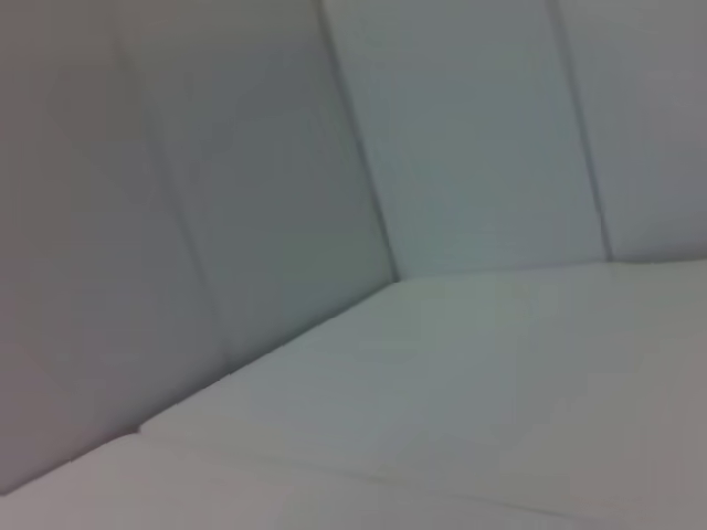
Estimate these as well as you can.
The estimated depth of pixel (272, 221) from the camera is 1.05 m.
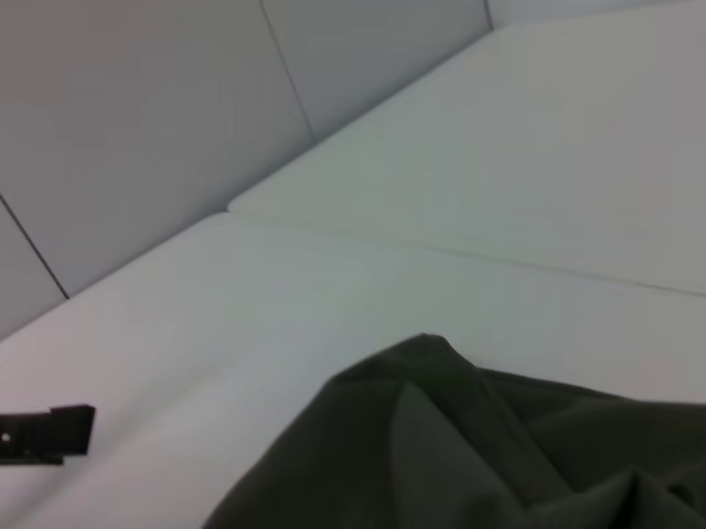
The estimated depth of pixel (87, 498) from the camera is 0.44 m.
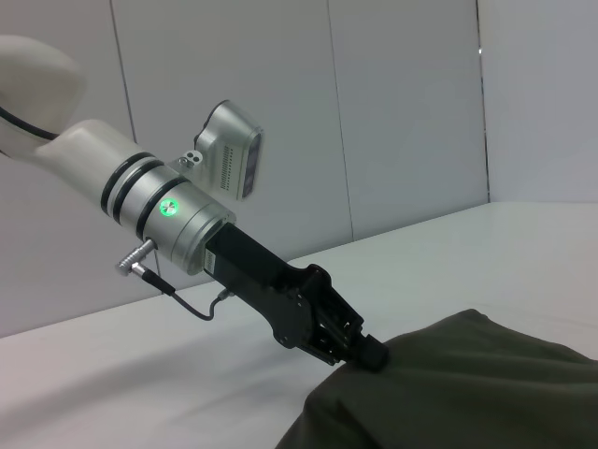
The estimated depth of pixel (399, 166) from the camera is 1.14 m.
